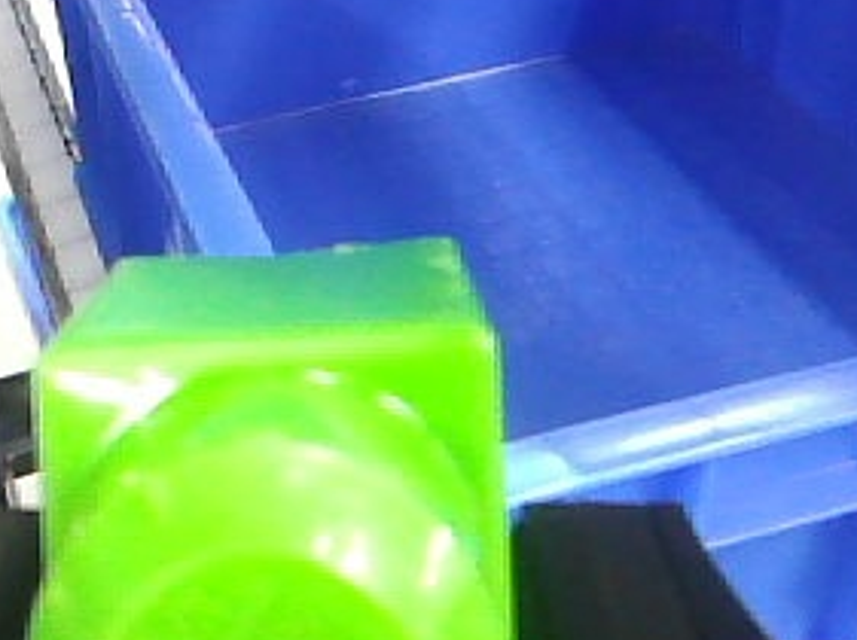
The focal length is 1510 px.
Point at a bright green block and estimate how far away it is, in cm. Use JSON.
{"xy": [266, 614], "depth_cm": 8.4}
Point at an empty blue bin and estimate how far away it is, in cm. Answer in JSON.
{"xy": [614, 172], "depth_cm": 61.1}
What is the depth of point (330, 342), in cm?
9.7
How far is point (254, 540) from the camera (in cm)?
8.5
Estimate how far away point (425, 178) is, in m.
0.62
